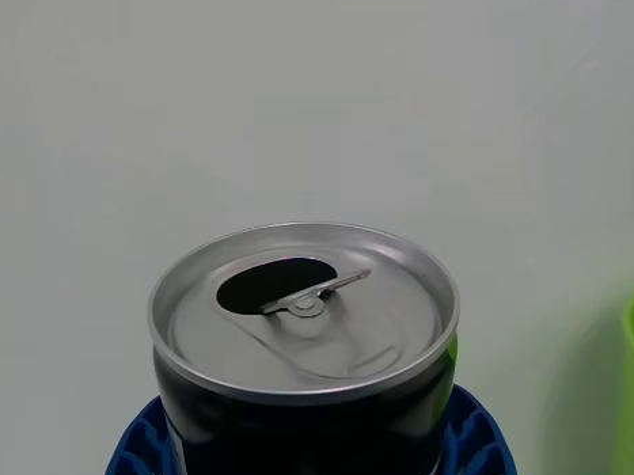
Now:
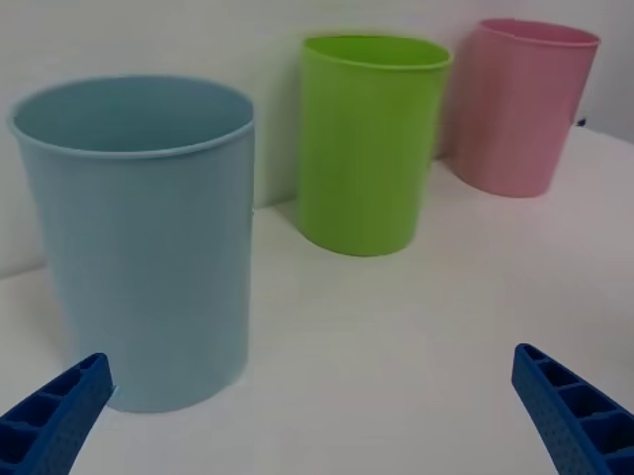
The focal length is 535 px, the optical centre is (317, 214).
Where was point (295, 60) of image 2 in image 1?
[590, 325]
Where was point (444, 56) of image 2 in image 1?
out of view
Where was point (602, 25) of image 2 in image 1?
out of view
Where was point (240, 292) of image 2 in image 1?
out of view
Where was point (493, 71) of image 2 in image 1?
out of view
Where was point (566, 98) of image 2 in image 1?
out of view
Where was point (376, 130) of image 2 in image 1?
out of view
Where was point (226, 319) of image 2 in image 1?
out of view
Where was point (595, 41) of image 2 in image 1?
out of view
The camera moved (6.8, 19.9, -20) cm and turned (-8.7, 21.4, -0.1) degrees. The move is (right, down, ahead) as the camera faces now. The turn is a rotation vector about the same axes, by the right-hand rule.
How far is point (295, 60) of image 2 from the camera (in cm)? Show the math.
Match in image 1: (590, 325)
Lens distortion: small
Without the rotation = (590, 325) rotated by (8.7, -21.4, 0.1) degrees = (367, 235)
Shift in y = 235 - 60 = 175 px
Pixels from centre = 235 - 214 = 21 px
Depth = (focal length * move down - pixels from centre * move ahead) / shift = (535 * 19.9 - 21 * (-20)) / 175 = (10646.5 - (-420)) / 175 = 11066.5 / 175 = 63.2 cm
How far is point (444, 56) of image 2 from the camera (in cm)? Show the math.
Match in image 1: out of view, so can't triangulate
Estimated depth: about 57.4 cm
